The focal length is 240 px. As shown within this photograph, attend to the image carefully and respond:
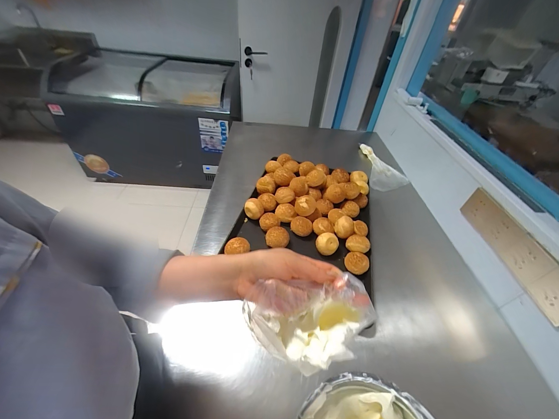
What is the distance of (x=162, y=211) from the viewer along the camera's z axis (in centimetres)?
172.2

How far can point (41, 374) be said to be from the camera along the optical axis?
158 mm

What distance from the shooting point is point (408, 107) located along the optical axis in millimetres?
916

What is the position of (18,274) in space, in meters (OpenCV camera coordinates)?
(-0.174, 0.044, 0.156)

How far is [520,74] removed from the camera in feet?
5.037

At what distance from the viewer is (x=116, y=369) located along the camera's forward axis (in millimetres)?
201

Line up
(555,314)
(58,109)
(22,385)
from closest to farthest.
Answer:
(22,385), (555,314), (58,109)

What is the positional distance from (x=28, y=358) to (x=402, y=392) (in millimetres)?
473

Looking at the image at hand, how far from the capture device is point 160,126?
1398mm

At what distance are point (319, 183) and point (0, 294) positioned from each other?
0.713 meters

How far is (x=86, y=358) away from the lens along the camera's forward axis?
0.182 metres

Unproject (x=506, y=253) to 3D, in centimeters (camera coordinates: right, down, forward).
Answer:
(54.2, 10.4, 56.5)

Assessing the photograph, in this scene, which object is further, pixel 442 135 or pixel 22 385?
pixel 442 135

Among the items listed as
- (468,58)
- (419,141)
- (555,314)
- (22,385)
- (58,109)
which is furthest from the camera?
(468,58)

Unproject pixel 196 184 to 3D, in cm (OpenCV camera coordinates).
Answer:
(-63.3, -18.9, 179.7)

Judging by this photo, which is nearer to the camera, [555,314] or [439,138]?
[555,314]

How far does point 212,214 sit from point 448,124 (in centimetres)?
87.1

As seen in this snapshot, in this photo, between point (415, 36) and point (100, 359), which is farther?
point (415, 36)

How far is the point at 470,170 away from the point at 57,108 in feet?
6.598

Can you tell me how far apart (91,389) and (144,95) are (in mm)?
1547

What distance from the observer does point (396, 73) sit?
101.7 centimetres

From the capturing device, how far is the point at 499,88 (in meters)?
1.484

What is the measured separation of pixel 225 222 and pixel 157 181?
1.283m
